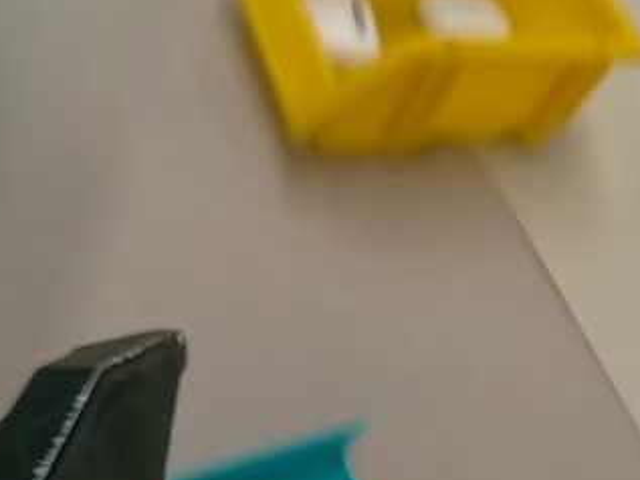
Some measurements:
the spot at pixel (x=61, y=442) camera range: 6.5 centimeters
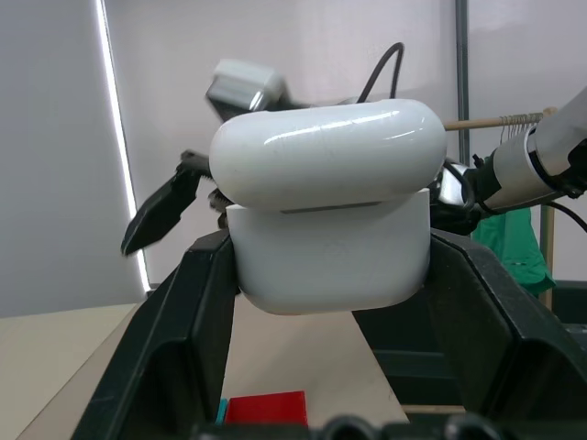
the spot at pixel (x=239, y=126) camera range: 7.8 centimeters
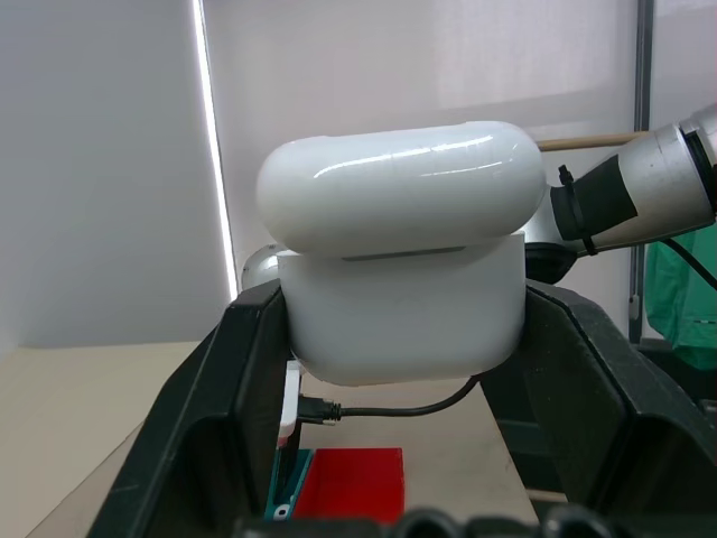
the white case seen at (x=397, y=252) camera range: 8.3 centimeters
